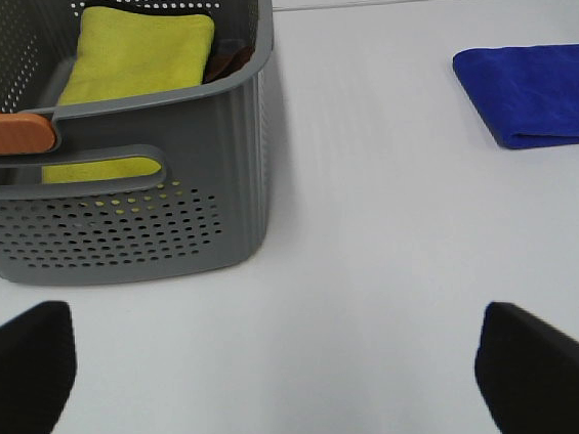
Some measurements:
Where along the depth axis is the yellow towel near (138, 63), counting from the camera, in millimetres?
About 493 millimetres from the camera.
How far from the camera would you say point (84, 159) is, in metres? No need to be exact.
Approximately 0.27 metres.
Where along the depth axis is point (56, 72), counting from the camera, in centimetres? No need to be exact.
Estimated at 55 centimetres.
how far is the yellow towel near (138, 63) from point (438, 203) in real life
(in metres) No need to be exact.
That's roughly 0.31 metres.
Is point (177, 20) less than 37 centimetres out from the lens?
No.
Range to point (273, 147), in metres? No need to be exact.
Looks like 0.49 metres.
